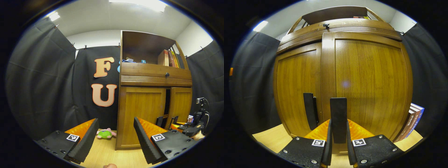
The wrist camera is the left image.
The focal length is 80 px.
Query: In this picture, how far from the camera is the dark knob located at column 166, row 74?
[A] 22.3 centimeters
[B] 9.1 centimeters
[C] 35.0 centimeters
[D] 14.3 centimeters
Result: C
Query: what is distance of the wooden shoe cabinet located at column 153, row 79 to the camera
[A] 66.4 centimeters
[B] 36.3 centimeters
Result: B
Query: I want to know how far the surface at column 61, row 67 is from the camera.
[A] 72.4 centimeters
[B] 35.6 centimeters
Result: A
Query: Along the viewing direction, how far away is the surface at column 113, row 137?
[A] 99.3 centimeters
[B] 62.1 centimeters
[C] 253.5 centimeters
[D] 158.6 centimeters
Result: B
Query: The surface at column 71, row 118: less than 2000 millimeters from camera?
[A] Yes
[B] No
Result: A
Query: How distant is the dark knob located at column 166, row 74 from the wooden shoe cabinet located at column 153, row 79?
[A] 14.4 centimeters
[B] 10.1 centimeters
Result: B
